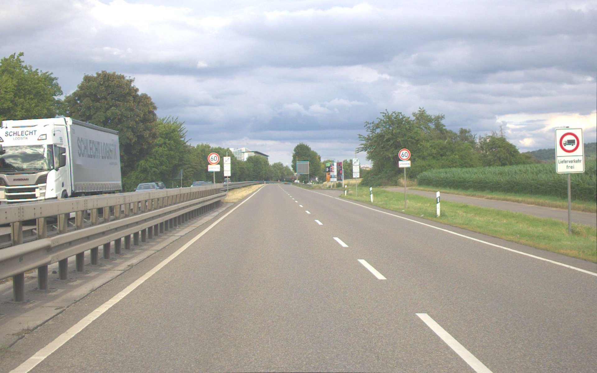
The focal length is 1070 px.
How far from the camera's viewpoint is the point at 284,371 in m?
8.30

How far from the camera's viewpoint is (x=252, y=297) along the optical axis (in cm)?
1331

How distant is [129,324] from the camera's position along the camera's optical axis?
10.8 meters

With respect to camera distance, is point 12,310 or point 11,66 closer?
point 12,310

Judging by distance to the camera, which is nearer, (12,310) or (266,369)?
(266,369)

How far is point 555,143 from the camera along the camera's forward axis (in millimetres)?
29866

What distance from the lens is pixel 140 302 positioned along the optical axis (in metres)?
12.7

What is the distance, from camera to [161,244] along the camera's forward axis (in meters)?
23.3

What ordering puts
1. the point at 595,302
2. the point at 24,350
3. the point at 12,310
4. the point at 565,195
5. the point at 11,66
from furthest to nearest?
the point at 11,66
the point at 565,195
the point at 595,302
the point at 12,310
the point at 24,350

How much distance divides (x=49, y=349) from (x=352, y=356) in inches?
102

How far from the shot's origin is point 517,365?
28.4ft

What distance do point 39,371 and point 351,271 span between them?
30.7 feet

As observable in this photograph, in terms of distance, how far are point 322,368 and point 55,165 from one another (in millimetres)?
31057

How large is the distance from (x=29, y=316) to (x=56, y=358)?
2637 millimetres

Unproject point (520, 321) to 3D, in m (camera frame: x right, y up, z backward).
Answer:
(2.38, -1.47, -11.35)

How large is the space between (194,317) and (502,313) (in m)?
3.49

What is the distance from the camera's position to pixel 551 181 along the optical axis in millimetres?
59605

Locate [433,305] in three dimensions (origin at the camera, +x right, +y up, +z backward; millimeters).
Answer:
(1629, -1447, -12681)

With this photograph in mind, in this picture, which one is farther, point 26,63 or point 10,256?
point 26,63

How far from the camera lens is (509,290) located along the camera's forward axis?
47.2ft

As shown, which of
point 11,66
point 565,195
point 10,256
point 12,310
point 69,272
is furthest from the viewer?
point 11,66

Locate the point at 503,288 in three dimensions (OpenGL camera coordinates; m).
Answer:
(2.86, -1.45, -14.71)

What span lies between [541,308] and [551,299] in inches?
36.0
